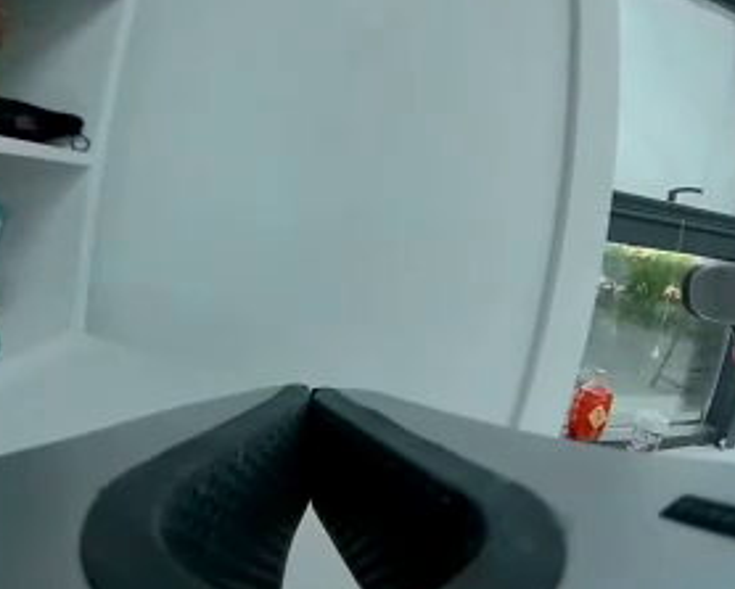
How far is the spot at pixel [358, 154] from where the picture was taken in centimeters?
61.0
Please identify which of the spot at pixel [62, 236] and the spot at pixel [257, 67] is nearest the camera.
spot at pixel [62, 236]
From the camera, how far is the spot at pixel [389, 64] in centimeters?
58.4
how far away is the spot at pixel [62, 236] from the spot at pixel [358, 154]
Use centimeters.
45.6
Given the spot at pixel [368, 72] and the spot at pixel [659, 133], return the one closer to the camera.
spot at pixel [368, 72]
Let me check the distance from the spot at pixel [368, 72] to the spot at pixel [469, 104]. Use centimeters.
17.9
Measure how far the spot at pixel [389, 64] and the spot at pixel [659, 133] are from each other. Use centimeters.
87.1
